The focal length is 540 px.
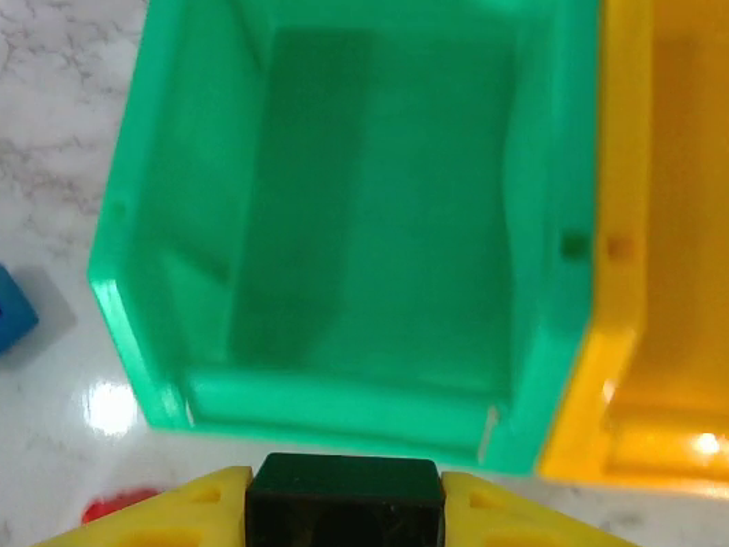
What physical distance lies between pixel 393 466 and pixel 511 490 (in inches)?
4.48

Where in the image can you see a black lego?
(344, 544)

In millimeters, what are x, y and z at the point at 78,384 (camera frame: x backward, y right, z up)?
(-204, -112, -43)

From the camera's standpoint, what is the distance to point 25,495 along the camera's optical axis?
0.20m

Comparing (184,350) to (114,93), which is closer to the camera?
(184,350)

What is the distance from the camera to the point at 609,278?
120mm

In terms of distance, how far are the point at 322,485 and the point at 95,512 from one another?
0.15 meters

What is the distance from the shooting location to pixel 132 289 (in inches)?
5.31

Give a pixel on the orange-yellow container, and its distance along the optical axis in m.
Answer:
(698,236), 0.197 m

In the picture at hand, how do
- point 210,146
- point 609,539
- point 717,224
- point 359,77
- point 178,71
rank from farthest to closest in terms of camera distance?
point 359,77, point 717,224, point 210,146, point 178,71, point 609,539

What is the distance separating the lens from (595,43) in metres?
0.14

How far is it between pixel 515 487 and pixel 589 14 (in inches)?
5.75

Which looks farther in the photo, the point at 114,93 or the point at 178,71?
the point at 114,93

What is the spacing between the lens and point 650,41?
13.3 cm

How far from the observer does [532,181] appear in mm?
171

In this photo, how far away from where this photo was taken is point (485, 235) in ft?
0.67

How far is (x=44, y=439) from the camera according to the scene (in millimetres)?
200

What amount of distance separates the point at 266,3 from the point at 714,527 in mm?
247

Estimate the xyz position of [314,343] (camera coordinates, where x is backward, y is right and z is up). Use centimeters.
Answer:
(-19.9, -1.9, -2.6)
